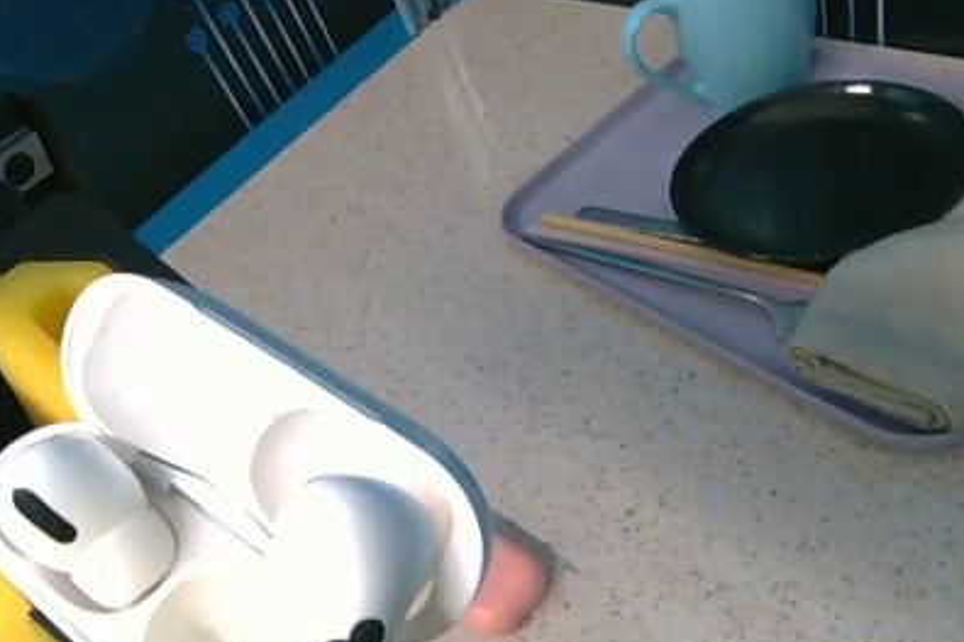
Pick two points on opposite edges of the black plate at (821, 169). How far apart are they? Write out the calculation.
True span ≈ 14.9 cm
Edges: (688, 230), (958, 110)
Span in pixels = √((958 - 688)² + (230 - 110)²) = 295 px
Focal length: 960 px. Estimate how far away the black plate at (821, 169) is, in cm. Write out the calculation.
Depth = focal length · true span / span in pixels = 960 · 14.9 / 295 = 48.5 cm
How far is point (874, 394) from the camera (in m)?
0.41
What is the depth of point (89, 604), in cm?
10.6
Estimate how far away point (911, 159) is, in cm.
49.0
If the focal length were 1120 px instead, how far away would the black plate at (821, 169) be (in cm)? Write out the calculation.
Depth = focal length · true span / span in pixels = 1120 · 14.9 / 295 = 56.6 cm
